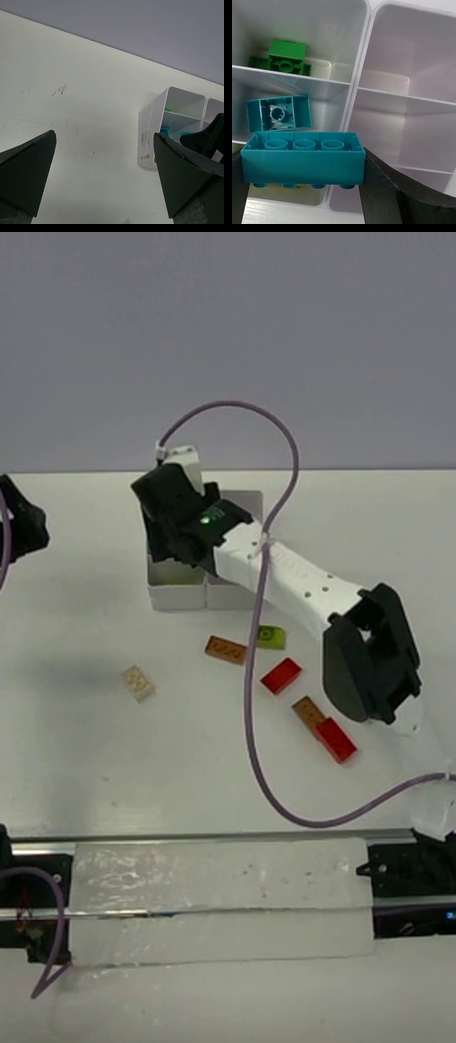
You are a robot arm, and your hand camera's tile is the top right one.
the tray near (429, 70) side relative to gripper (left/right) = Right
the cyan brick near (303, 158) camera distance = 4.7 inches
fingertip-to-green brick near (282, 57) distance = 4.1 inches
